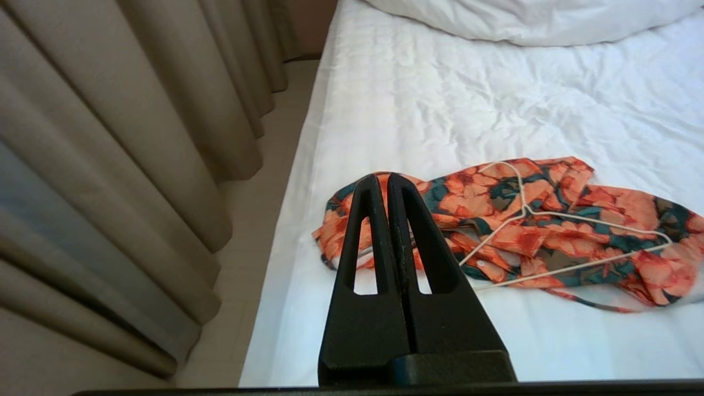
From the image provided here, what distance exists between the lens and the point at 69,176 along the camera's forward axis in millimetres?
575

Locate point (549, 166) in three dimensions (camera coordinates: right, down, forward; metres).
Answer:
(0.366, -0.071, 0.657)

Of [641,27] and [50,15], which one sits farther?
[641,27]

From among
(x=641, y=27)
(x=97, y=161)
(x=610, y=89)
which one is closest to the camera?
(x=97, y=161)

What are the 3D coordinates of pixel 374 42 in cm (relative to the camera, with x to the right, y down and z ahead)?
(6.9, -50.0, 109.7)

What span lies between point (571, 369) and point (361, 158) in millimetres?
511

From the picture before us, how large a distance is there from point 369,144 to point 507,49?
22.62 inches

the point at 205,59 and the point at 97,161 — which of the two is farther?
the point at 205,59

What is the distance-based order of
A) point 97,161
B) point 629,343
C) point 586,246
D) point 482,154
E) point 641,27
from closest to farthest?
point 629,343 < point 586,246 < point 97,161 < point 482,154 < point 641,27

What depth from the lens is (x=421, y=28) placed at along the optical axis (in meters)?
1.141

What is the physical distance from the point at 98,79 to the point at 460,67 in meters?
0.857

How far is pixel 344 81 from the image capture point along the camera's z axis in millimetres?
964

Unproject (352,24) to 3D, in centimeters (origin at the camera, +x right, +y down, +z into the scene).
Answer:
(0.1, -60.0, 118.2)

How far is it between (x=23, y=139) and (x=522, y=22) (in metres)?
1.161

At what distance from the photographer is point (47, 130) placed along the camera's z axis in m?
0.530

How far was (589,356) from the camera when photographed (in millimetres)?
483

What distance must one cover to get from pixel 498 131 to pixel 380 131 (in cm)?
26.2

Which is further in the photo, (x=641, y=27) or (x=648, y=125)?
(x=641, y=27)

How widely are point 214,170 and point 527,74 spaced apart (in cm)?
118.0

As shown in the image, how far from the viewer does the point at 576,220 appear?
59.9cm

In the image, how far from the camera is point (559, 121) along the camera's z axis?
31.66 inches

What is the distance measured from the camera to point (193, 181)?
1117 mm

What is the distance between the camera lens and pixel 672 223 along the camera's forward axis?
57.6 centimetres
